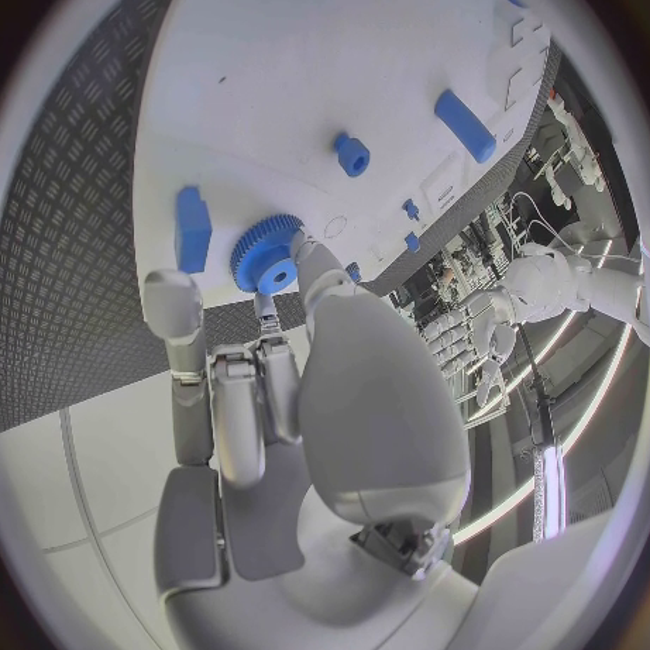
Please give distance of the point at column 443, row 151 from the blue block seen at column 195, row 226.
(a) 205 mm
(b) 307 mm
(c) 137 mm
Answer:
a
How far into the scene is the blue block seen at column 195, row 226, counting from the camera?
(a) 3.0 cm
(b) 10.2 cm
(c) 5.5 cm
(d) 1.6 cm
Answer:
c
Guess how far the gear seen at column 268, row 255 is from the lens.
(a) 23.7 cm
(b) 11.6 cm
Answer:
b
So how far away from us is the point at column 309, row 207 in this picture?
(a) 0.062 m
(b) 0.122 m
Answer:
b
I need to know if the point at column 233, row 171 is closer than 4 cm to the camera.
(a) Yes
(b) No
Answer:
b
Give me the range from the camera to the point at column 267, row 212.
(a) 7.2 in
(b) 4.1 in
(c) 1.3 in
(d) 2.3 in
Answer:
b
